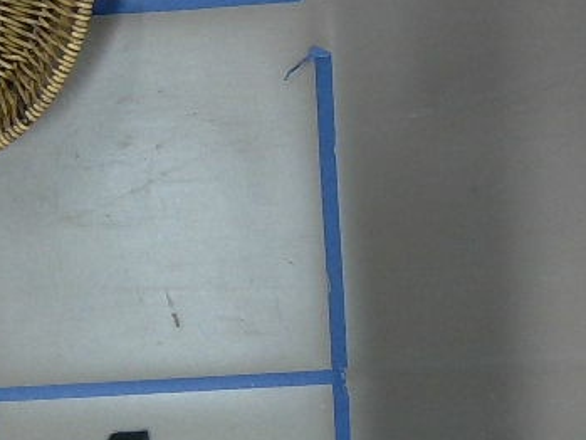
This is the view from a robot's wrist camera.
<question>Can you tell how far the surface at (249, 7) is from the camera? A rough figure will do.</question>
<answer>Close to 44 cm.</answer>
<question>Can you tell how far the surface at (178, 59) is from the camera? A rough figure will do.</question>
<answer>Close to 45 cm.</answer>
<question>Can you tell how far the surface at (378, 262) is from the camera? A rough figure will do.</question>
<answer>Close to 47 cm.</answer>
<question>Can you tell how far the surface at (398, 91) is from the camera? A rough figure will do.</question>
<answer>Close to 45 cm.</answer>
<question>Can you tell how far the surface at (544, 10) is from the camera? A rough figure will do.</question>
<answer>Close to 43 cm.</answer>
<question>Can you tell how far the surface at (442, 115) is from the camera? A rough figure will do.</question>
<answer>Close to 45 cm.</answer>
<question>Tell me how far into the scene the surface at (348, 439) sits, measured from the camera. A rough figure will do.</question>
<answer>Maybe 51 cm.</answer>
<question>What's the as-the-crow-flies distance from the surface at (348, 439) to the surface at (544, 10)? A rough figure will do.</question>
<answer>Approximately 29 cm.</answer>
